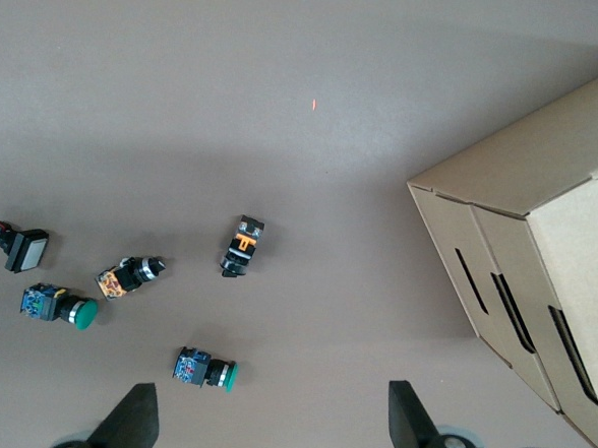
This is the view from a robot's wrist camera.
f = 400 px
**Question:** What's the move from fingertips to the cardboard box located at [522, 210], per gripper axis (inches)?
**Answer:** right 6.1 inches, up 2.8 inches, forward 3.7 inches

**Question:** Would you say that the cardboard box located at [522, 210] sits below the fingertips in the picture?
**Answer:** no

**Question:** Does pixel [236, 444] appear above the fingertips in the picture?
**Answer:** no

